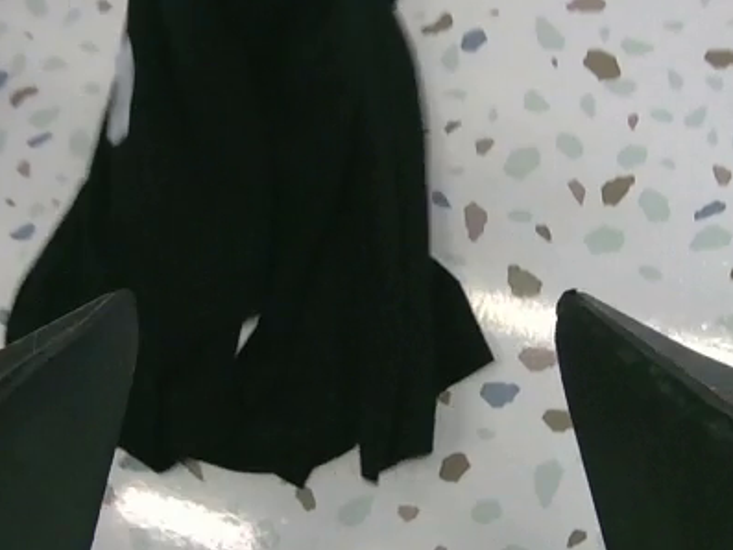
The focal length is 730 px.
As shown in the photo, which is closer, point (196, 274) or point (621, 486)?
point (621, 486)

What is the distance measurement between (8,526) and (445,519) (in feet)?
0.940

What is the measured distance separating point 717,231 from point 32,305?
1.163 feet

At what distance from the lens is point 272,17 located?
1.174 ft

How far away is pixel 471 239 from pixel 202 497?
0.191 metres

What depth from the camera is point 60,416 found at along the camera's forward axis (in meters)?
0.111

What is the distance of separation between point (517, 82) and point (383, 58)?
7.9 cm

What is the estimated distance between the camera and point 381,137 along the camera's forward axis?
0.343m

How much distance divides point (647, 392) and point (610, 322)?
2.0cm

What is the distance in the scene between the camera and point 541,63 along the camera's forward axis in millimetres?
391

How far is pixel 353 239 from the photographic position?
36.1 cm

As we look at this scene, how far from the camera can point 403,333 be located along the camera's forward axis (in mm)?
356

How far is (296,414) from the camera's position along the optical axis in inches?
14.38

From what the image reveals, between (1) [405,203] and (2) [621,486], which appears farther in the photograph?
(1) [405,203]

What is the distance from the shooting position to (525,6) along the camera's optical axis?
0.399 meters

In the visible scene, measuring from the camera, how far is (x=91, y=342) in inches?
4.88

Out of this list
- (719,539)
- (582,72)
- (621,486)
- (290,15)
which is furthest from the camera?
(582,72)

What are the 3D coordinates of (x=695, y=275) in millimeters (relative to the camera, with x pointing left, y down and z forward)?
(-162, 0, 360)

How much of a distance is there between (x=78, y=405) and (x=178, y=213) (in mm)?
255

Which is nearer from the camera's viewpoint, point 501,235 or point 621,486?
point 621,486

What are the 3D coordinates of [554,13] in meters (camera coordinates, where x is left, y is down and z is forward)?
(-0.104, -0.145, 0.396)

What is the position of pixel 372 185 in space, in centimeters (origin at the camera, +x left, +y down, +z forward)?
(-0.2, -4.4, 35.2)

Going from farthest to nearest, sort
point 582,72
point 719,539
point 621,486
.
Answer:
point 582,72, point 621,486, point 719,539
